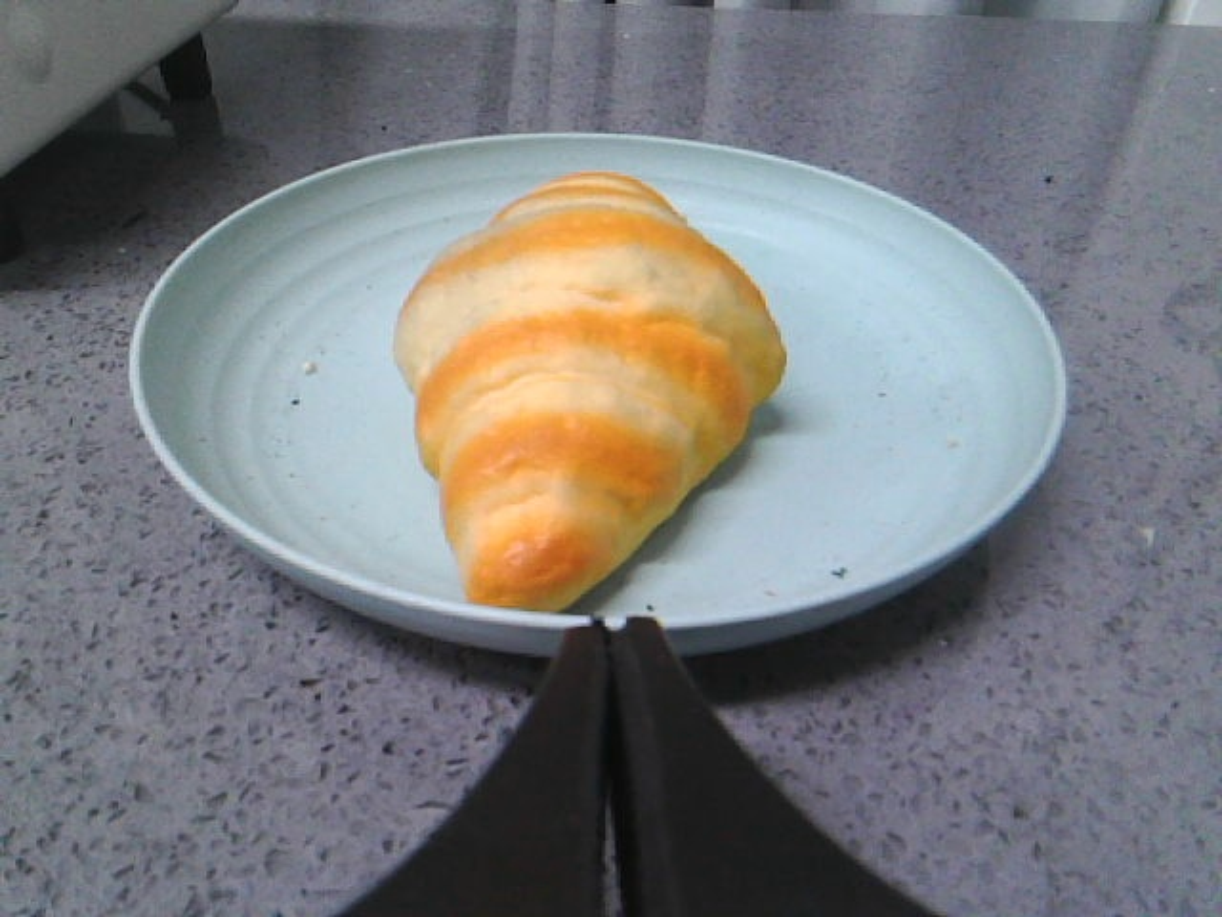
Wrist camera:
the bread at [571, 390] distance from the pale green plate at [915, 421] ... 9 cm
the bread at [571, 390] width estimate ... 8 cm
nearer of the bread at [571, 390] and the pale green plate at [915, 421] ... the bread
